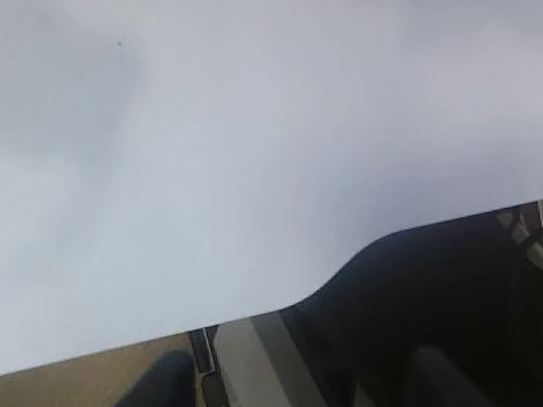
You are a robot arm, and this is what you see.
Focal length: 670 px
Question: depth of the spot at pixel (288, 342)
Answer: 0.782 m

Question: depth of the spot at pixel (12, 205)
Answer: 0.282 m

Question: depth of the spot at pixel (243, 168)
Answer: 0.294 m

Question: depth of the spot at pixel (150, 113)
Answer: 0.284 m

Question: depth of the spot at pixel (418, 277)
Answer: 0.521 m

